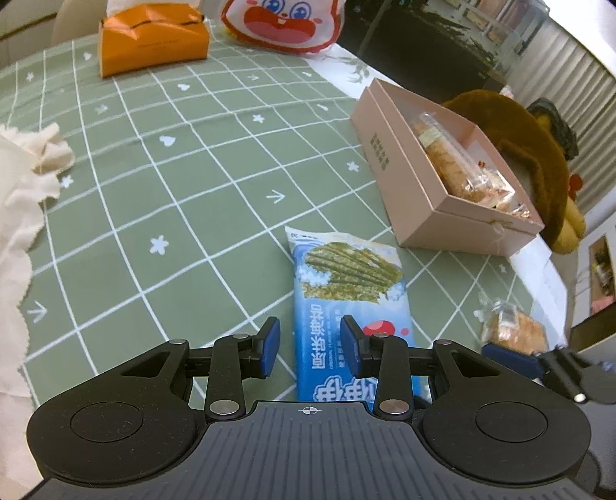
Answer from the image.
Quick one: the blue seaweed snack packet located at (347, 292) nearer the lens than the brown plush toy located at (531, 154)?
Yes
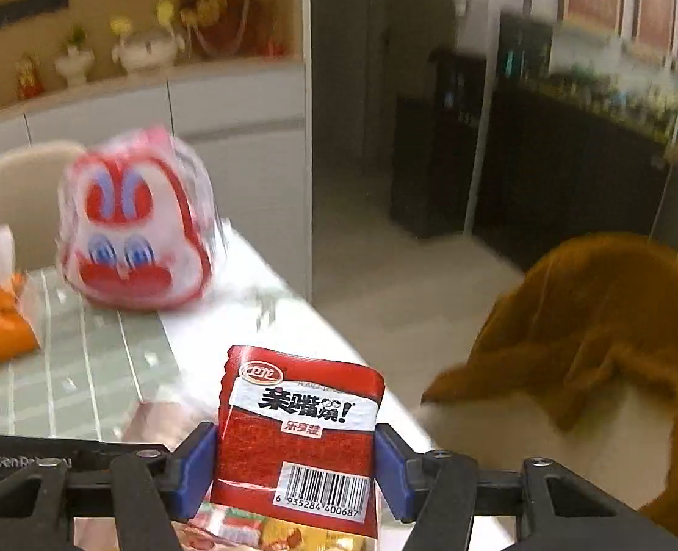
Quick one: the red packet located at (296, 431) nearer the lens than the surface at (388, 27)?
Yes
